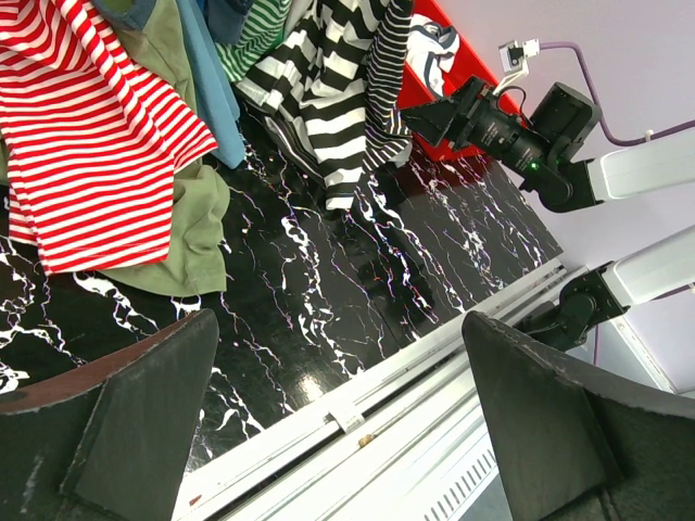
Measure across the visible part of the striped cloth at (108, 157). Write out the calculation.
Physical span ≈ 18.5 cm
Opposite edges: (108, 25), (108, 267)
Apparent span = 267 − 25 = 242 px
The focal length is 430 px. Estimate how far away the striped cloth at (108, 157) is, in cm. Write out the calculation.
Depth = focal length × physical span ÷ apparent span = 430 × 18.5 ÷ 242 = 32.9 cm
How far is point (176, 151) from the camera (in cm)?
38.0
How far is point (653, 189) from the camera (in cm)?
46.7
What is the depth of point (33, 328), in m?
0.320
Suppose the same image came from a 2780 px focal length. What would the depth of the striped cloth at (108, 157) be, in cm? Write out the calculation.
Depth = focal length × physical span ÷ apparent span = 2780 × 18.5 ÷ 242 = 212.5 cm
